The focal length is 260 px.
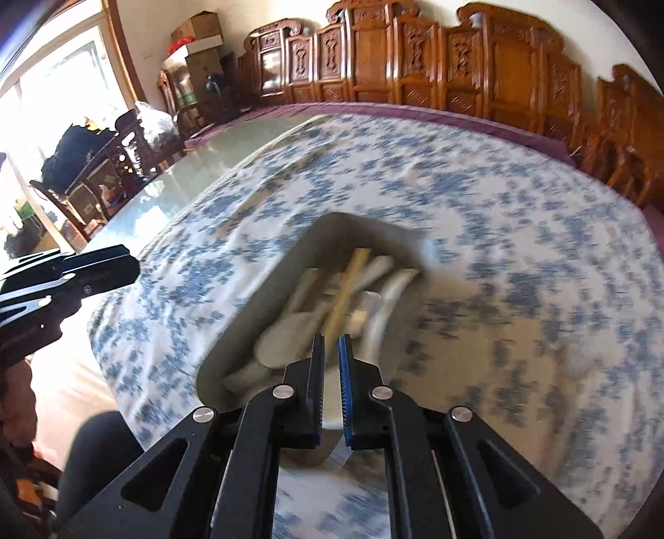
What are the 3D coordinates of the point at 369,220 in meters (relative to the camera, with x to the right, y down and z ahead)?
(0.037, -0.056, 0.236)

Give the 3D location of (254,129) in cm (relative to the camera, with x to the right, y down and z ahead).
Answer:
(-24.4, -48.1, 69.0)

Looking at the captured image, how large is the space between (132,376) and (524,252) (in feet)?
1.635

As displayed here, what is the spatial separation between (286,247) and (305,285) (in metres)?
0.076

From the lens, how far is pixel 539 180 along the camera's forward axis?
332 millimetres

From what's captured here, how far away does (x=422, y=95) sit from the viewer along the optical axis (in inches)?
36.74

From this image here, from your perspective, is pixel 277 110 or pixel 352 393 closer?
pixel 352 393

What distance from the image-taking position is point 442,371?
18.8cm

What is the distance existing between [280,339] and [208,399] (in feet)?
0.258

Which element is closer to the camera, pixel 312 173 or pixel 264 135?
pixel 312 173

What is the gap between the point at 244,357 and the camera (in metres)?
0.202

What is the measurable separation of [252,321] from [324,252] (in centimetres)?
10.6

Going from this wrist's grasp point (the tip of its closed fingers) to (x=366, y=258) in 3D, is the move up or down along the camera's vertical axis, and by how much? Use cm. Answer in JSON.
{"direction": "up", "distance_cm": 5.8}

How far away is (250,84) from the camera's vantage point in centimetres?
137.5

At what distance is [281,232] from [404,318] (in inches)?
7.61

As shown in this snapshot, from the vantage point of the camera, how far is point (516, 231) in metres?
0.266

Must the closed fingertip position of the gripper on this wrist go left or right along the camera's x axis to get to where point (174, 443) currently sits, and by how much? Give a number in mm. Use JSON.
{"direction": "left", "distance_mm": 46}

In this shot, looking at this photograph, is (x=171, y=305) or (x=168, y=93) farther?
(x=168, y=93)

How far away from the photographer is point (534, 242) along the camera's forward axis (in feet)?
0.820

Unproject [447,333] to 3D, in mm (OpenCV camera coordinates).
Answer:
(104, 48, 207)

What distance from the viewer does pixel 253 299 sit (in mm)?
201

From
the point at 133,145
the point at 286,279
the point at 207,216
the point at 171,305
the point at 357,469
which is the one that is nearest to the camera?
the point at 357,469

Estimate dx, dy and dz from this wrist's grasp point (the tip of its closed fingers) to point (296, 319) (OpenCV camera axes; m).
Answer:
(-0.031, -0.002, 0.094)

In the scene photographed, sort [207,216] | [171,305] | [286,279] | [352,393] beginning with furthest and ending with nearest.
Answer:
[207,216] → [171,305] → [286,279] → [352,393]

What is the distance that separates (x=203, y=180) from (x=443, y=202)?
500 millimetres

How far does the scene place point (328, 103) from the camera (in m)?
1.178

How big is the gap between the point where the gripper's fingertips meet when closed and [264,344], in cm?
9.3
